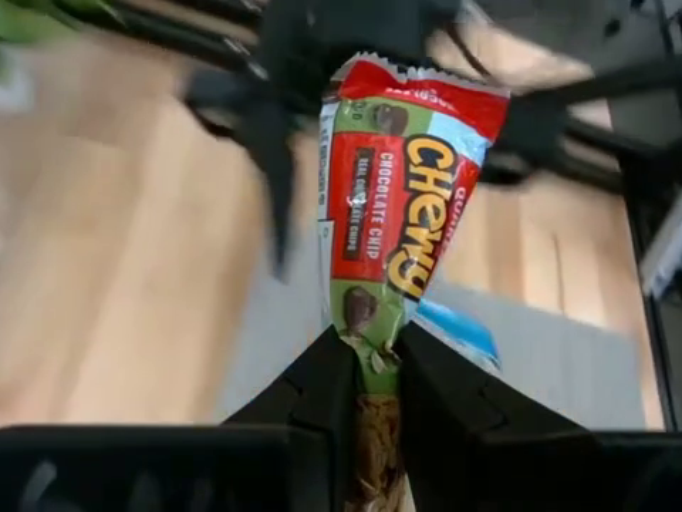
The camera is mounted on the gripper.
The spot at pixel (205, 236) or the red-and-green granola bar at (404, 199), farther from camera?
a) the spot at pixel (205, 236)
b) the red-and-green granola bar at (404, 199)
a) the spot at pixel (205, 236)

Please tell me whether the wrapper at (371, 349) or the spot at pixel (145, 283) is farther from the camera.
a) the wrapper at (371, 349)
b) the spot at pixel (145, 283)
b) the spot at pixel (145, 283)

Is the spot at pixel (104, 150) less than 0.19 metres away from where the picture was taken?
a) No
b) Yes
a) No

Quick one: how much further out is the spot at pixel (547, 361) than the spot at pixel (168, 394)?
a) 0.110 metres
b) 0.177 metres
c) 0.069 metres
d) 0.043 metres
a) 0.110 metres

